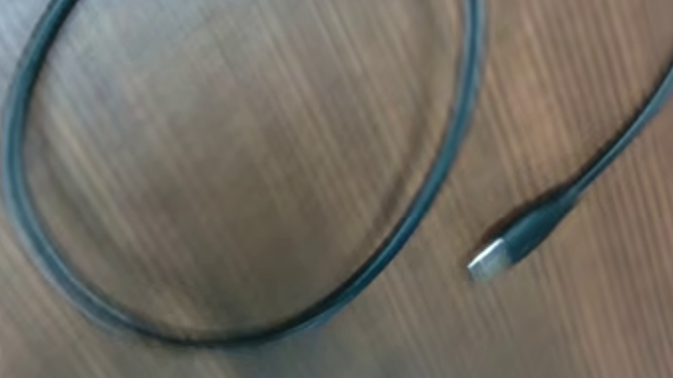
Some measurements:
Input: Is the spot at pixel <633, 242> set back farther from the camera than the spot at pixel <191, 133>? Return a boolean.
Output: True
Input: The spot at pixel <645, 63> to the spot at pixel <33, 121>, how far? Roughly is fine. Say it as you would aloud.
Output: Fourteen centimetres
Input: Please report the distance between the lens and the spot at pixel <645, 63>. Roughly is fine. Say it as you would aloud.
Output: Sixteen centimetres
